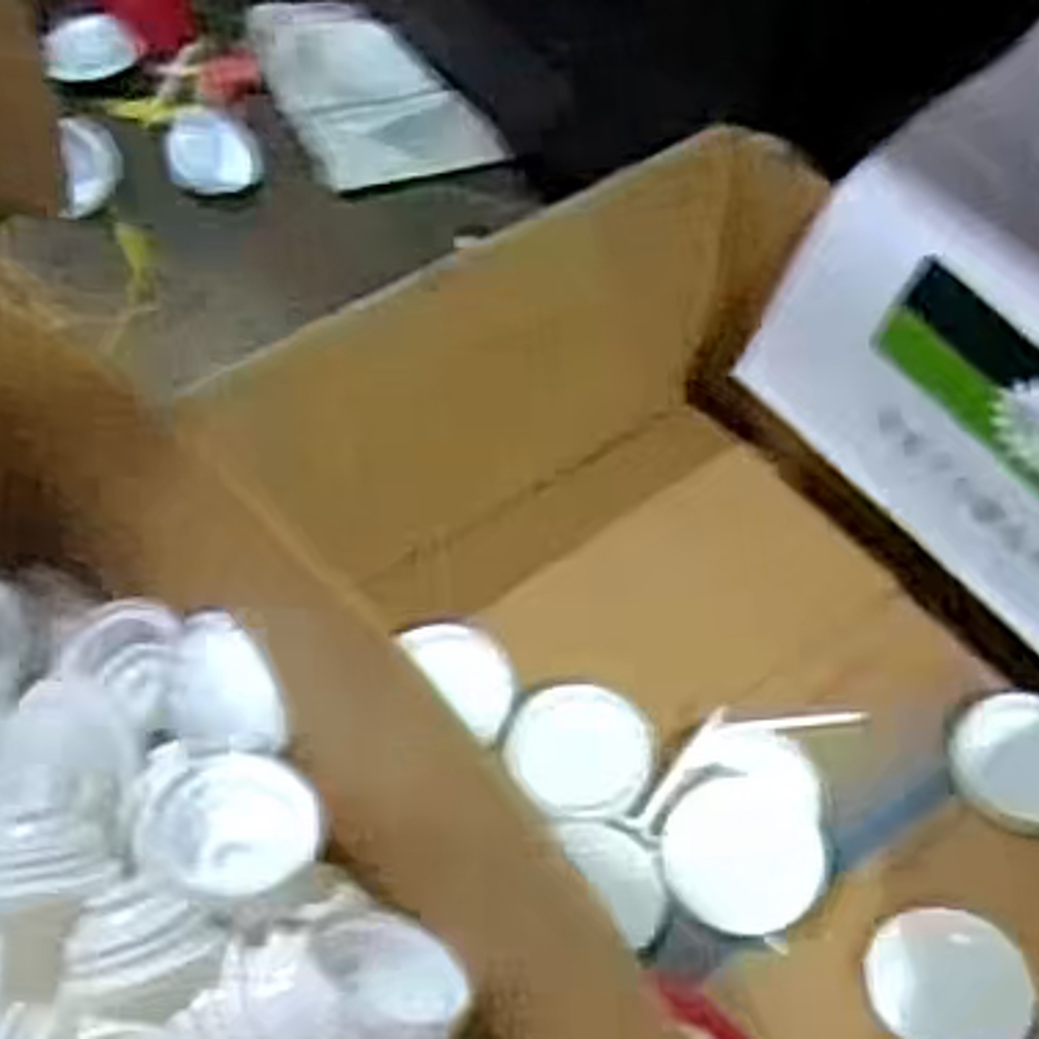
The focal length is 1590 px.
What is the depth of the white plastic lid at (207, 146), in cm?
139.0
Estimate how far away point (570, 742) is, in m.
0.96
